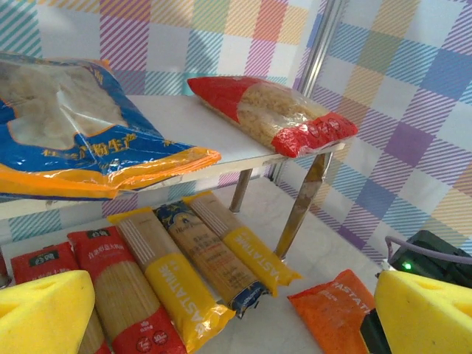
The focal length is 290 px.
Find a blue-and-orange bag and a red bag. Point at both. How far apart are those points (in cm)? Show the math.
Blue-and-orange bag: pixel (77, 141), depth: about 20.2 cm
Red bag: pixel (271, 112), depth: about 40.4 cm
Difference in the image plane: about 17.5 cm
Depth difference = 40.4 - 20.2 = 20.2 cm
Total distance = sqrt(difference in the image plane^2 + depth difference^2) = sqrt(17.5^2 + 20.2^2) = 26.7 cm
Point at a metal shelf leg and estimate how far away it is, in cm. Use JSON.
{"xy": [315, 176], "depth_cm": 50.5}
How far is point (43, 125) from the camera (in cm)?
20.6
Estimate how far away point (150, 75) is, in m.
0.581
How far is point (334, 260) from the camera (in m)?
0.739
